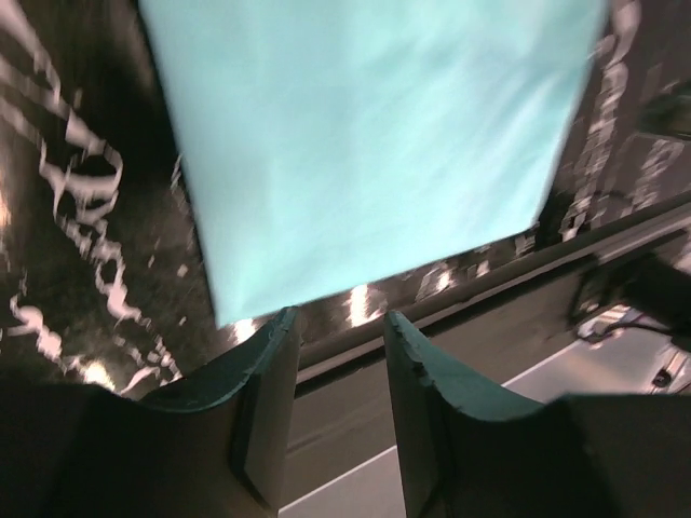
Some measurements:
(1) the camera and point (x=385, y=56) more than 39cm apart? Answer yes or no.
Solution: No.
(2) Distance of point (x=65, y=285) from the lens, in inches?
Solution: 6.9
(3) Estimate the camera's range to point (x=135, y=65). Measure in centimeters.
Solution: 15.1
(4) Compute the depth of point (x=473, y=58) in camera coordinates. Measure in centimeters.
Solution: 21.6
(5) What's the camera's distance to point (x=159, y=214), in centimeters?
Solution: 18.1
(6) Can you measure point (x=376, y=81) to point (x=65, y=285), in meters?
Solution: 0.164
